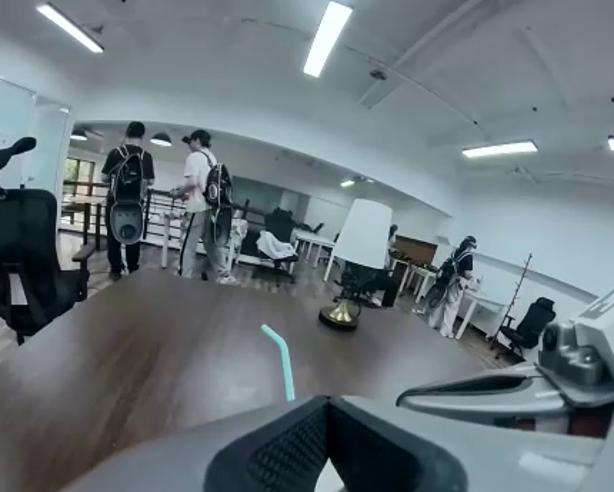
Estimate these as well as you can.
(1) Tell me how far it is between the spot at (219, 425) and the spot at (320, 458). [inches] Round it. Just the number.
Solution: 2
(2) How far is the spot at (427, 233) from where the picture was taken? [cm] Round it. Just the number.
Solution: 464
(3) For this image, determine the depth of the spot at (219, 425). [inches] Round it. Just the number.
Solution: 2
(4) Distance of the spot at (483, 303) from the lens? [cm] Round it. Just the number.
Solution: 283
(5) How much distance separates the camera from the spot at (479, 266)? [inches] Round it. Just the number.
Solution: 129
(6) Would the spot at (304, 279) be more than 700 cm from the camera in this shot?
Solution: No.
